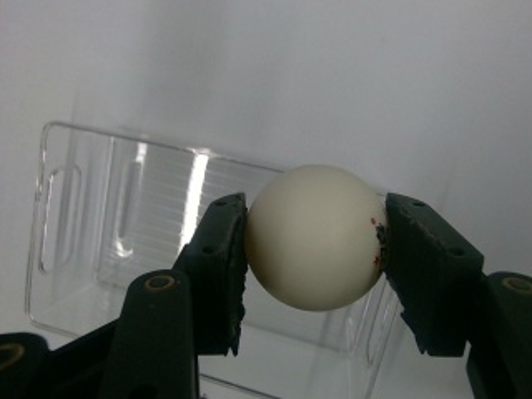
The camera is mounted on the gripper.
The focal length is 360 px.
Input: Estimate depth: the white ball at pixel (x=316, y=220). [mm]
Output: The camera sees the white ball at pixel (x=316, y=220) at a depth of 79 mm.
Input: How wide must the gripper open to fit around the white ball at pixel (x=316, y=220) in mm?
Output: Side to side, the width of the white ball at pixel (x=316, y=220) is about 30 mm.
